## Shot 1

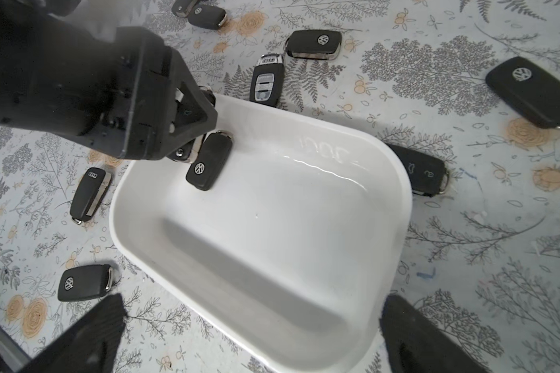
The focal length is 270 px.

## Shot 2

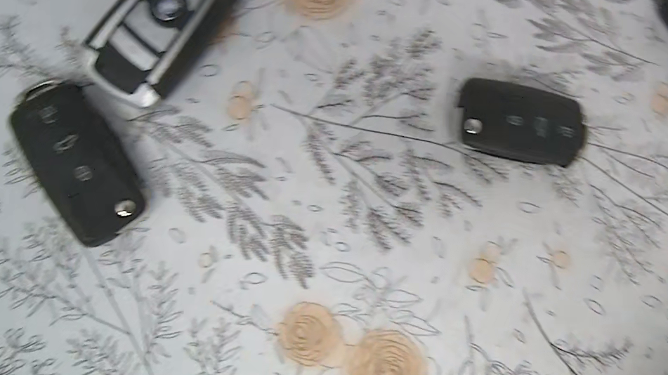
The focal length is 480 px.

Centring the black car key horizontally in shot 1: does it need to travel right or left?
left
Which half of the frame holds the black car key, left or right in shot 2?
right
